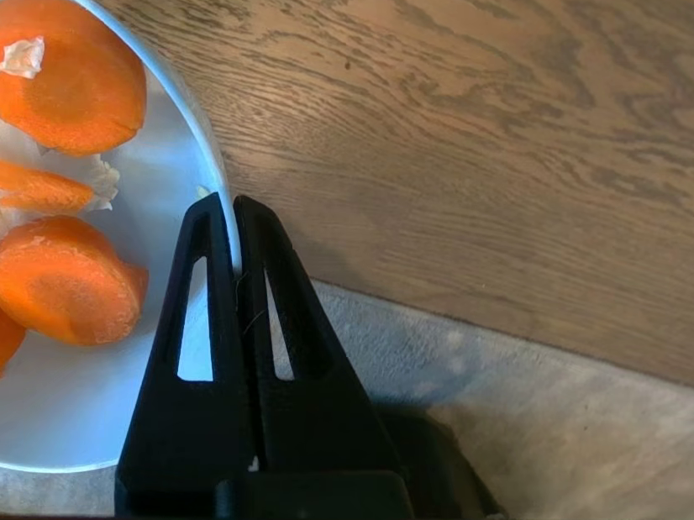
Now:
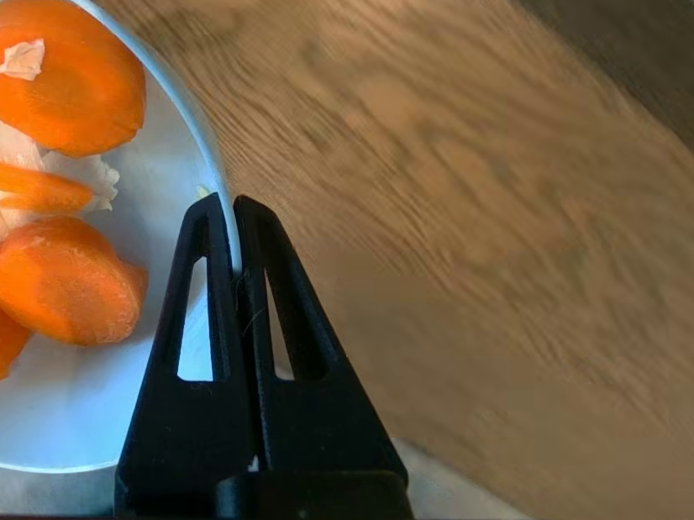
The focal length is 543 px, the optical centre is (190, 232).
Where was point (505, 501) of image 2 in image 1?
[567, 351]
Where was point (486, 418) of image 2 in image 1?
[519, 267]
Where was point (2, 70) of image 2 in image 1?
moved
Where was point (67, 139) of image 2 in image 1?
moved
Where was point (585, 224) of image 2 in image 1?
[565, 11]
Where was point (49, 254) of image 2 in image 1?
moved
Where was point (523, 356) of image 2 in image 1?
[539, 187]
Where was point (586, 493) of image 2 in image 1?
[656, 320]
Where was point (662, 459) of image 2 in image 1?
out of view
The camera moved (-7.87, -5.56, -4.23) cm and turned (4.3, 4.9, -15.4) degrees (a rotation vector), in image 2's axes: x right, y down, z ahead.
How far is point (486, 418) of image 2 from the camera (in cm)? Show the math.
In image 1: (519, 267)
Lens distortion: small
With the camera's turn undone = (519, 267) rotated by (-4.3, -4.9, 15.4) degrees = (437, 383)
Shift in x = 437 - 486 = -49 px
Pixels from centre = 437 - 190 = 247 px
Depth = (focal length * move right - pixels from centre * move ahead) / shift = (543 * (-7.87) - 247 * (-4.23)) / (-49) = (-4273.41 - (-1044.81)) / (-49) = -3228.6 / (-49) = 65.9 cm
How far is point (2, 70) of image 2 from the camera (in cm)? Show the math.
In image 1: it moved, so can't triangulate
Depth by eye ~ 13.2 cm
